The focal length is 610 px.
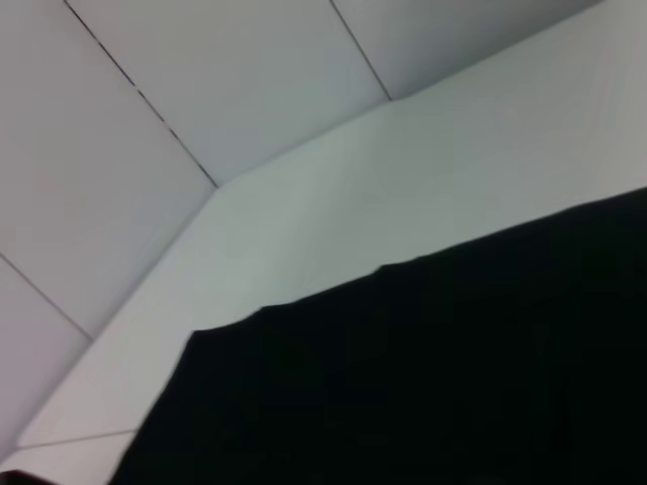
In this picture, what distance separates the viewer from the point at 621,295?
36.9cm

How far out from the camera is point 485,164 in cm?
60.7

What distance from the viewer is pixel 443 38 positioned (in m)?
0.858

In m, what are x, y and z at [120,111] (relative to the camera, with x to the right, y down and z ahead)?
(-0.353, -0.224, 1.045)

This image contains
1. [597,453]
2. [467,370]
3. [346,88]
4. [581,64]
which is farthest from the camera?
[346,88]

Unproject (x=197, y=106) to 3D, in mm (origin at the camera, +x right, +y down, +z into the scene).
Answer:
(-228, -238, 1064)

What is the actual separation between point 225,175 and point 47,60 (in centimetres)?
34.6

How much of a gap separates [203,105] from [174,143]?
0.105 meters

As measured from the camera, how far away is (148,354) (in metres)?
0.750

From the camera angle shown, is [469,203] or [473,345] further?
[469,203]

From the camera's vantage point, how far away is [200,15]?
3.113 feet

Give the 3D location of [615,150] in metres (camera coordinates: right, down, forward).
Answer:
(0.228, -0.075, 0.493)

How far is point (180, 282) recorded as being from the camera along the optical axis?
88.6cm

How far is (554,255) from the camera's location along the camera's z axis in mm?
434

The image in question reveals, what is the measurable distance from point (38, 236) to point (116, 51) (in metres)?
0.354

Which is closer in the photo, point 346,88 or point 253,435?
point 253,435

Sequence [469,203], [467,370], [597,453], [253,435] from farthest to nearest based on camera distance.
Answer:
[469,203], [253,435], [467,370], [597,453]

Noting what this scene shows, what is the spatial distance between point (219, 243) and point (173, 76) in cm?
32.2

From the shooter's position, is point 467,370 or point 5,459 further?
point 5,459

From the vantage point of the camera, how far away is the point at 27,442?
765mm

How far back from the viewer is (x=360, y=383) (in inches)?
17.78

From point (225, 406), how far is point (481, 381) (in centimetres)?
25.1

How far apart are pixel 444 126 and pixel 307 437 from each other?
1.445 ft
